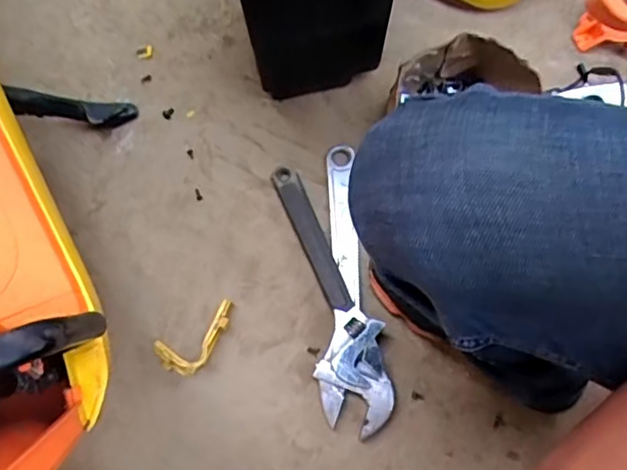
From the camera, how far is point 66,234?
52.5 cm

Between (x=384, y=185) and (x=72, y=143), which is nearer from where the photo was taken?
(x=384, y=185)

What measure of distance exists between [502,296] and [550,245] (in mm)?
31

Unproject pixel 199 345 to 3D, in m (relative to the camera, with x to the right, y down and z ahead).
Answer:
(-0.137, 0.133, 0.679)

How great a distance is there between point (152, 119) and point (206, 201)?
0.144 metres

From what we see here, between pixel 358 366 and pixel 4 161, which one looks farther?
pixel 358 366

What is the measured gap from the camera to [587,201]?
0.239m

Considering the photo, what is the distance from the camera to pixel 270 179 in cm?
74.4

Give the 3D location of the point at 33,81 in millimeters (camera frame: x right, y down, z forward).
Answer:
(-402, -220, 810)

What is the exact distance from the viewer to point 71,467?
0.645 metres

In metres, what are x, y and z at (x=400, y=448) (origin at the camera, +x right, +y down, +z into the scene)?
(0.098, 0.243, 0.641)

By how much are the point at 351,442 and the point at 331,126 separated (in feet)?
1.347

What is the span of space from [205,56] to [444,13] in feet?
1.152

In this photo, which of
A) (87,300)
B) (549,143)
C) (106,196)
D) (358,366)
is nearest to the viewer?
(549,143)

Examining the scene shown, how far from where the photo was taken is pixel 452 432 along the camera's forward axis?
64.8 centimetres

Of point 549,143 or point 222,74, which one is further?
point 222,74

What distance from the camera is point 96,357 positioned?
1.469 ft

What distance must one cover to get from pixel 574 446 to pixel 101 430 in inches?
21.59

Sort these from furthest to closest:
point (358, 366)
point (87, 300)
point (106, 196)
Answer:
point (106, 196), point (358, 366), point (87, 300)

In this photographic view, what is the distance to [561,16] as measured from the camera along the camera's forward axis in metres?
0.810

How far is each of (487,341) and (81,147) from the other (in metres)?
0.644

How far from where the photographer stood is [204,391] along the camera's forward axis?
67.0 cm

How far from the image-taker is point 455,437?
2.116 ft
